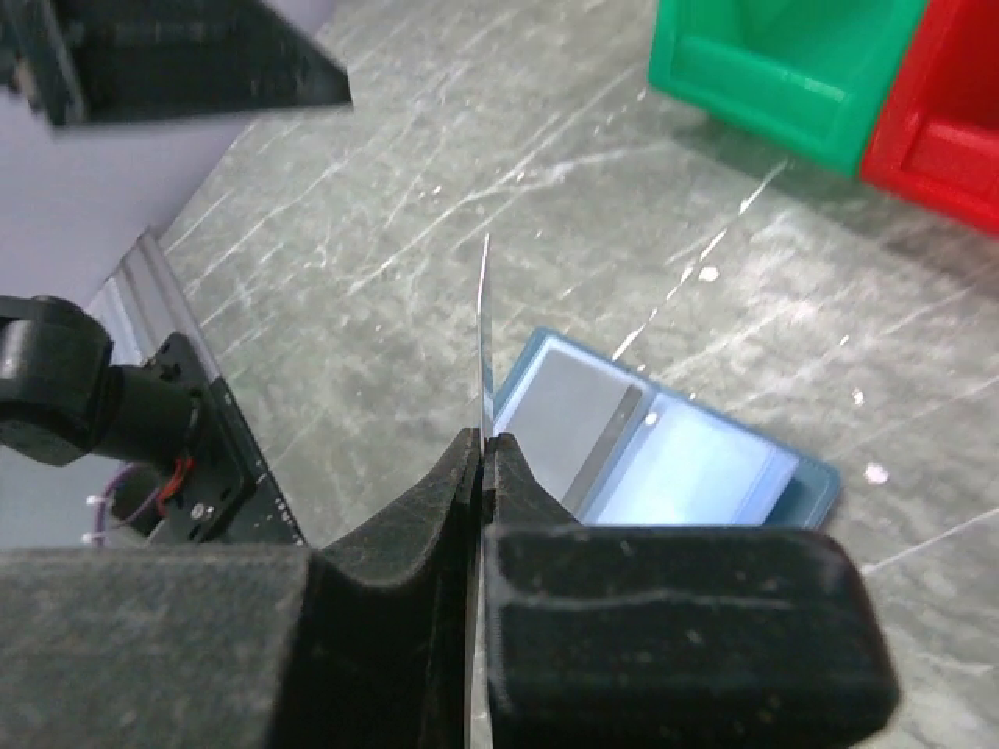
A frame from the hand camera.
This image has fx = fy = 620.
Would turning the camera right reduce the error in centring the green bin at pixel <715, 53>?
yes
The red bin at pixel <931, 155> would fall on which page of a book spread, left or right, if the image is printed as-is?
right
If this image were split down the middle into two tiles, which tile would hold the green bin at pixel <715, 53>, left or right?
right
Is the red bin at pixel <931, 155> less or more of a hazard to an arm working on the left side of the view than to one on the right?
less
